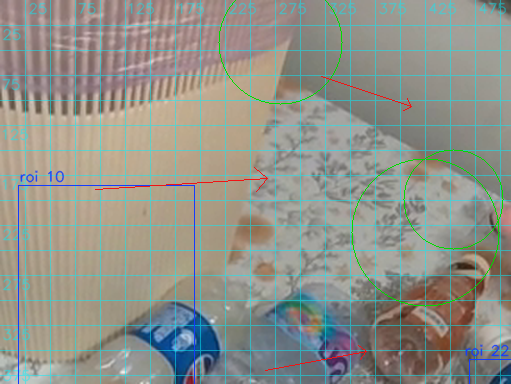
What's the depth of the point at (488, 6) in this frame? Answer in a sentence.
The distance between the lens and the point at (488, 6) is 81.6 centimeters.
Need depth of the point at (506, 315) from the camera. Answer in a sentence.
The range from the camera to the point at (506, 315) is 58.9 centimeters.
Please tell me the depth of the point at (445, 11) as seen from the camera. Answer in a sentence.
As far as I can tell, the point at (445, 11) is 85.5 centimeters from the camera.
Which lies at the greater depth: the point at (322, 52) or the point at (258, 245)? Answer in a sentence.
In this photo, of the point at (322, 52) and the point at (258, 245), the more distant one is the point at (322, 52).
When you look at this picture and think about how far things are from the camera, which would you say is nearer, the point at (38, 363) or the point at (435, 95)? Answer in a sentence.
Of the point at (38, 363) and the point at (435, 95), the one in front from the camera's view is the point at (38, 363).
